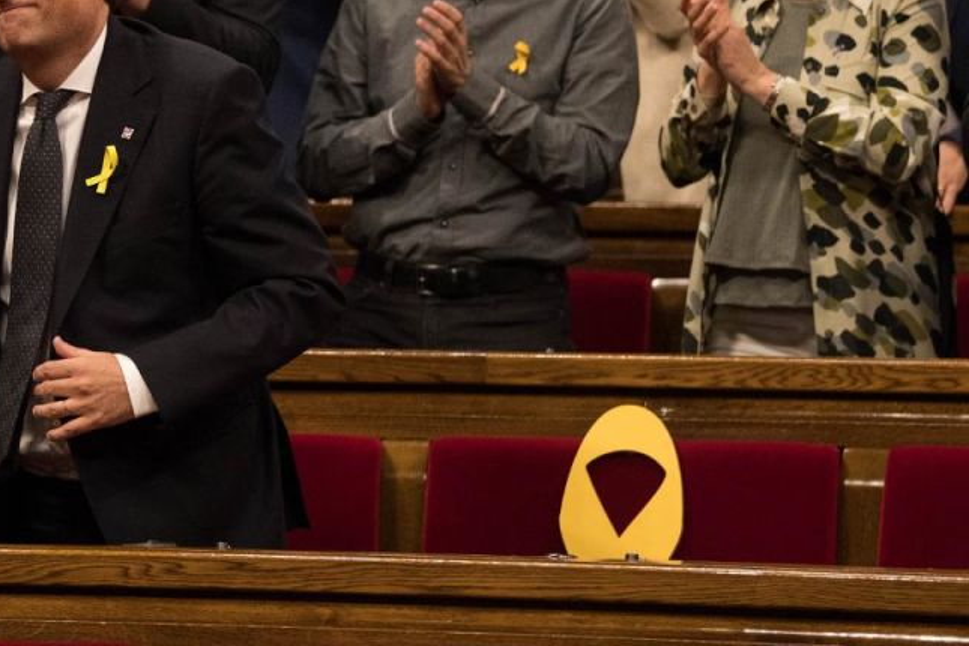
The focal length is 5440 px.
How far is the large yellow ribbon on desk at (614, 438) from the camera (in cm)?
612.1
